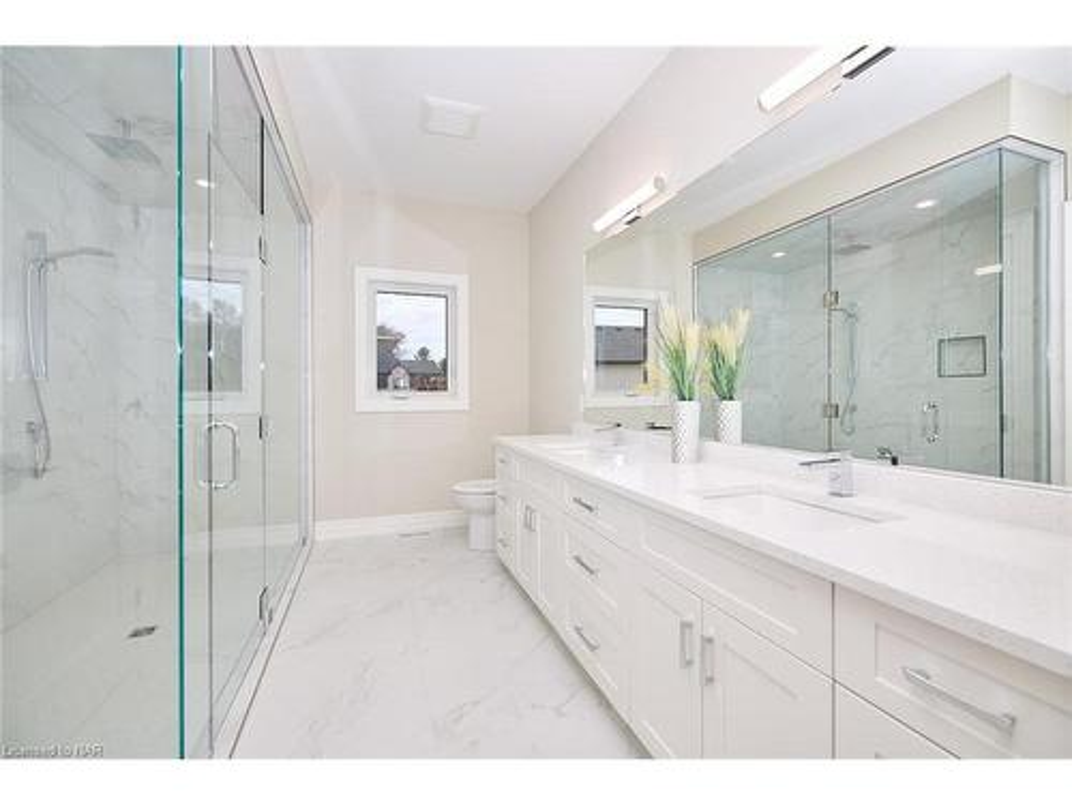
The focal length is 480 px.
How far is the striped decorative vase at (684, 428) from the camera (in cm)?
188.0
